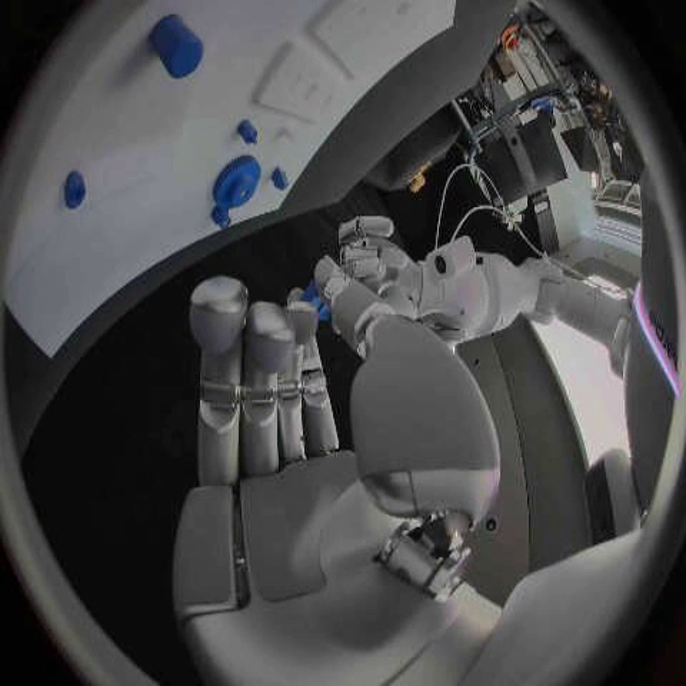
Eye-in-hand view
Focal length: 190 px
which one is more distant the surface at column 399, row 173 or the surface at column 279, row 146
surface at column 399, row 173
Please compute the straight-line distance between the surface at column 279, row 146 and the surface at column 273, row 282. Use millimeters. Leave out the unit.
716
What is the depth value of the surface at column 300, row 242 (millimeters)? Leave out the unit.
1062
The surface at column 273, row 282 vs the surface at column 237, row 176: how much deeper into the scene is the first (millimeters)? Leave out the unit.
701
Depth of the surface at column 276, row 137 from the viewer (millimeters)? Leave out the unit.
164
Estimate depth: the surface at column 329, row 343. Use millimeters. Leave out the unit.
966
